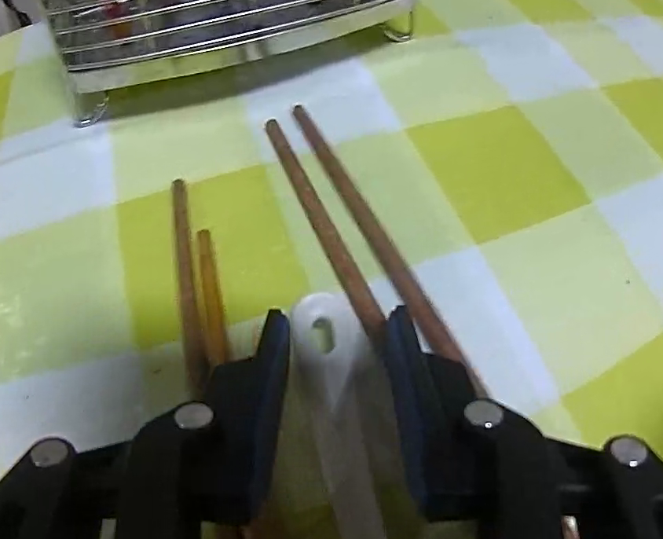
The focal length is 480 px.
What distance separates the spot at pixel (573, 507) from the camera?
Approximately 6.8 centimetres.
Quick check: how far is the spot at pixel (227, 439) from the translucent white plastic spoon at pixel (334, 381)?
Close to 5.1 centimetres.
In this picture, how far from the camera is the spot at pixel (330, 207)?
About 16.2 centimetres.
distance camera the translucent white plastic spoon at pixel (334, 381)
Roughly 13.0 centimetres from the viewpoint.
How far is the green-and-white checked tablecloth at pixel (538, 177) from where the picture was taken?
The green-and-white checked tablecloth at pixel (538, 177) sits about 17.2 centimetres away.
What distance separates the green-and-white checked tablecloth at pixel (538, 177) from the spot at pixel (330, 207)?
Close to 8.2 centimetres.
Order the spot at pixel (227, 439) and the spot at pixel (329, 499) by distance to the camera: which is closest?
The spot at pixel (227, 439) is closer.
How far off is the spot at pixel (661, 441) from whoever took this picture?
Around 12.2 centimetres.
